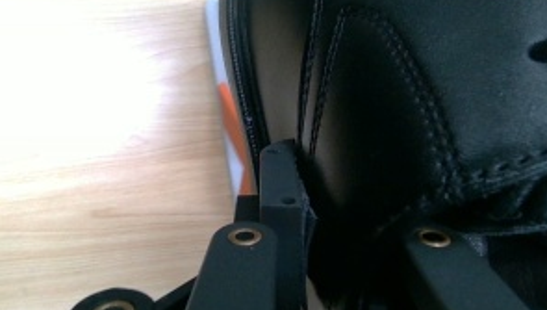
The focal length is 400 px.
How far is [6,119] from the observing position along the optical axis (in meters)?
0.316

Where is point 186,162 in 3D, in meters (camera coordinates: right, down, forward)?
(-0.077, 0.007, 0.355)

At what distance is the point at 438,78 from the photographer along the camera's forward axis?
7.5 cm

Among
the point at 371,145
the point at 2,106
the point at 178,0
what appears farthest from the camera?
the point at 178,0

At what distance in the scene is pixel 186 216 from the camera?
1.166 feet

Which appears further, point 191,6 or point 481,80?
point 191,6

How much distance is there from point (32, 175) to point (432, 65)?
1.095 feet

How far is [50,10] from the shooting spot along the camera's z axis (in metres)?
0.326

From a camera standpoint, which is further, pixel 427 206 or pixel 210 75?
pixel 210 75

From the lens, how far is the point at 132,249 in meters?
0.342

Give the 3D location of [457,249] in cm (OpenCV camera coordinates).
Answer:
(3.3, 1.7, 7.2)

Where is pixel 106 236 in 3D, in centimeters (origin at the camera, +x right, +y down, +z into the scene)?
(-14.1, 6.9, 33.6)

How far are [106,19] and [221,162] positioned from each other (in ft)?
0.503

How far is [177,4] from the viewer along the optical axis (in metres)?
0.354

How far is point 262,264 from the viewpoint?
67 millimetres

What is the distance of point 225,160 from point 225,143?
0.015 m

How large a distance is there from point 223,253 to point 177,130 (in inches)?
11.63

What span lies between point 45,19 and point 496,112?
353 mm

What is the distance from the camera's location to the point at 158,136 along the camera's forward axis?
0.348 m

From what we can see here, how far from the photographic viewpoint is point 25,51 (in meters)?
0.321

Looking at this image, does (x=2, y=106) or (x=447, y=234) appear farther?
(x=2, y=106)

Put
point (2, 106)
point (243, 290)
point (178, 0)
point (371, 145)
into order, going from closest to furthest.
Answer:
point (243, 290) → point (371, 145) → point (2, 106) → point (178, 0)

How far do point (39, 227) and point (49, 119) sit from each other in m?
0.087
